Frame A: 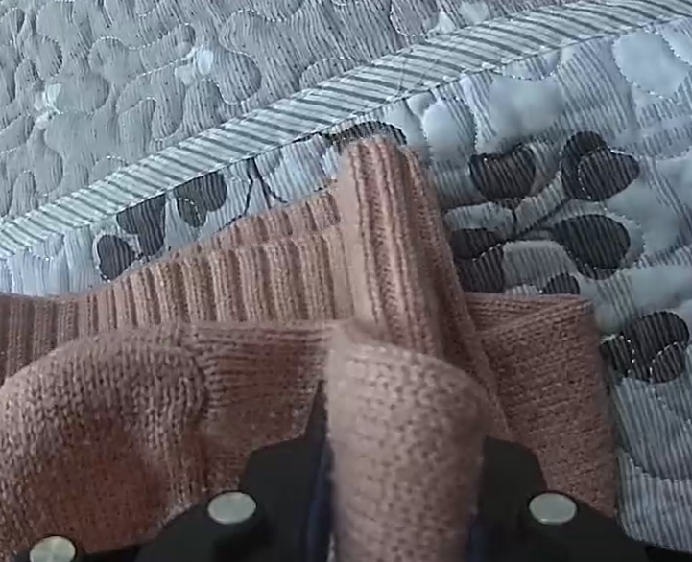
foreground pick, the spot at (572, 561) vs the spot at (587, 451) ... the spot at (572, 561)
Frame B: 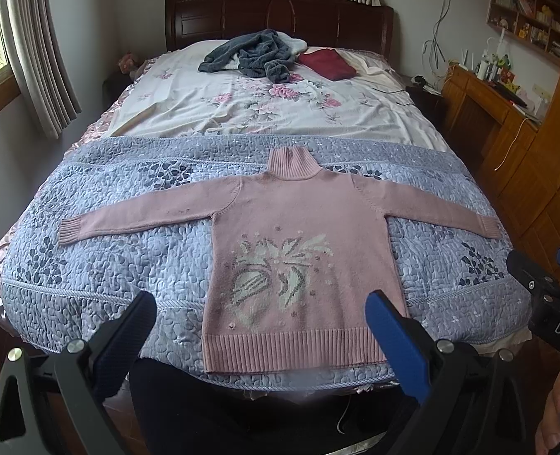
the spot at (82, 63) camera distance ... 107.6 cm
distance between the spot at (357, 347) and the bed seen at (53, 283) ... 69.7 cm
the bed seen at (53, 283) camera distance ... 41.2 cm
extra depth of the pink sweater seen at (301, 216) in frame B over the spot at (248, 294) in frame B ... 15.4 cm
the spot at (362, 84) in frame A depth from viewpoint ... 18.9 cm
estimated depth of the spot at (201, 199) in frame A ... 20.5 cm
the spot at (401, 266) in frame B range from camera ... 55.5 cm
